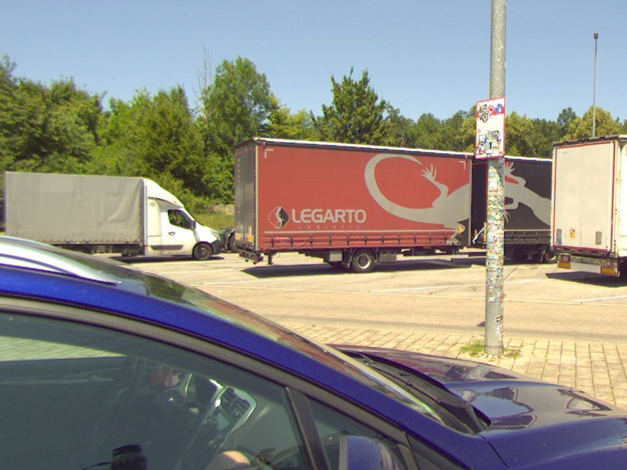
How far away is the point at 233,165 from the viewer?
65.5 feet

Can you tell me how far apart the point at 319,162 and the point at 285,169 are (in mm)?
1100

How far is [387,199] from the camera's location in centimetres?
1938

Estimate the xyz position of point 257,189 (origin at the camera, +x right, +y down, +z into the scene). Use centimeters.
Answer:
(-157, -130, 1788)

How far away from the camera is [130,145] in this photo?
41.5 meters

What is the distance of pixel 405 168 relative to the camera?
64.2 feet

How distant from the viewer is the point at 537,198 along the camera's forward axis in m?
21.7

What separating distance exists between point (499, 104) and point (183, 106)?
4398 cm

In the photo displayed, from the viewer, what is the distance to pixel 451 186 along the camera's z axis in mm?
20230

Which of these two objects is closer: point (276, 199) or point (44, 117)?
point (276, 199)

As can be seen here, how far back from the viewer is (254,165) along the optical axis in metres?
17.8

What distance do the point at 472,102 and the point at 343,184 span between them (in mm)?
12438

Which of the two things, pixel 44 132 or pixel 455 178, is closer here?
pixel 455 178

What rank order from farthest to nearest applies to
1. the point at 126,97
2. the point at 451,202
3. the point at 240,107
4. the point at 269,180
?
the point at 126,97
the point at 240,107
the point at 451,202
the point at 269,180

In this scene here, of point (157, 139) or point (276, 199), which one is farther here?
point (157, 139)

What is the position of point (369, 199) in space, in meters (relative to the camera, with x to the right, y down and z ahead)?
(1.85, -1.13, 19.13)

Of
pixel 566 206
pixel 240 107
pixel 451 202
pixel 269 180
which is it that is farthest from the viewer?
pixel 240 107

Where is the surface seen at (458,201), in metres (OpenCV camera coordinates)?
(5.15, -1.16, 20.39)

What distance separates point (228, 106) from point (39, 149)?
1188cm

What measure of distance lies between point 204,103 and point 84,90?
12937mm

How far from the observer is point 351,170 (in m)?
18.9

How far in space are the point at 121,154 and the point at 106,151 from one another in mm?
4658

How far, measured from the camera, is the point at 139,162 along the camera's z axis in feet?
131
